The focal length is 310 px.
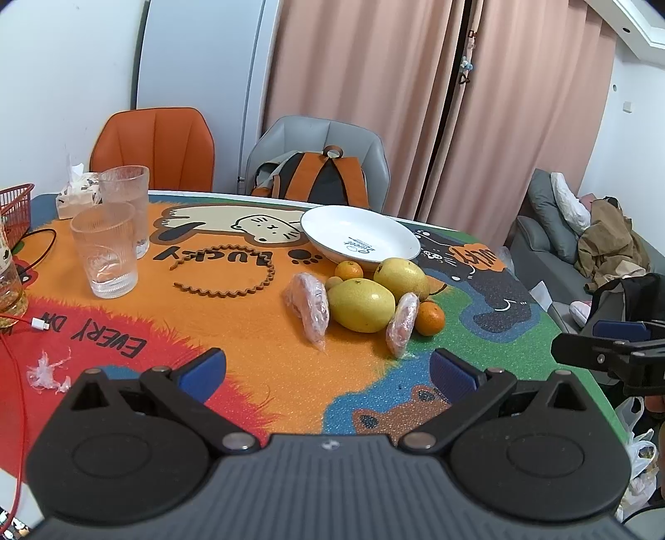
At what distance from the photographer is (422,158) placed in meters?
1.672

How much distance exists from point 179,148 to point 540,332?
4.002 feet

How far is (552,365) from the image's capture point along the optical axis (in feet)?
1.200

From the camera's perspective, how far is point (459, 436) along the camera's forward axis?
0.062m

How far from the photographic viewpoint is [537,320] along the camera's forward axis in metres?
0.467

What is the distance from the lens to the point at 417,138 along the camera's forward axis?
159.8cm

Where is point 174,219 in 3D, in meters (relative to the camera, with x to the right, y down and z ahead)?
(-0.289, -0.107, 0.520)

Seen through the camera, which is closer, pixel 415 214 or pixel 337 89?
pixel 337 89

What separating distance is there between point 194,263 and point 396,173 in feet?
5.159

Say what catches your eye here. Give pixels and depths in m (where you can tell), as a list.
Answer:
- brown wavy hairband [225,276]: 0.406 m
- white plate [360,241]: 0.558 m
- red cable [17,318]

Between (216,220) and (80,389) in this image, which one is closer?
(80,389)

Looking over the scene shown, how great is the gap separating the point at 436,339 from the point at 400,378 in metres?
0.094

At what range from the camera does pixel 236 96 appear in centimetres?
102.0

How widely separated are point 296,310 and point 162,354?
6.59 inches

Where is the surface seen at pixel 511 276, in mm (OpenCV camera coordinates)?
(398, -1, 593)

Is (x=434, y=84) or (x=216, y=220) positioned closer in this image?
(x=216, y=220)

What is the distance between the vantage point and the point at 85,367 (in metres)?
0.232

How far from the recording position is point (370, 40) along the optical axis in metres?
1.287
